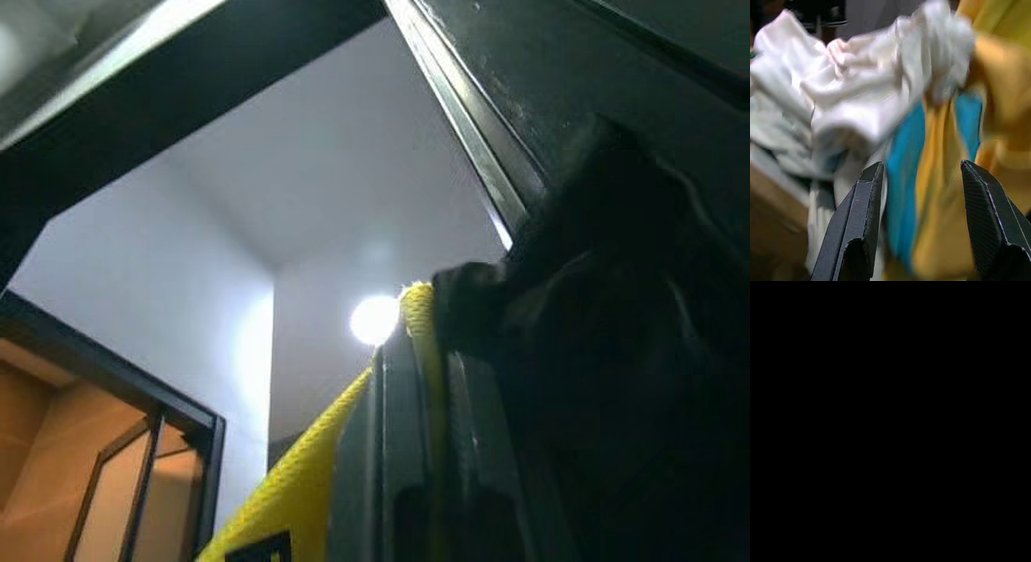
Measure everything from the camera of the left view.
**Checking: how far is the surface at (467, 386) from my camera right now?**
about 3.2 inches

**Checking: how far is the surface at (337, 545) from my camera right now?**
about 2.4 inches

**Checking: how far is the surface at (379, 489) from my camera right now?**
about 2.6 inches

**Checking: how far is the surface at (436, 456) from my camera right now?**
about 2.8 inches

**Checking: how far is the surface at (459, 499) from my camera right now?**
about 2.6 inches

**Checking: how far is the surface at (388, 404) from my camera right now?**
about 3.0 inches

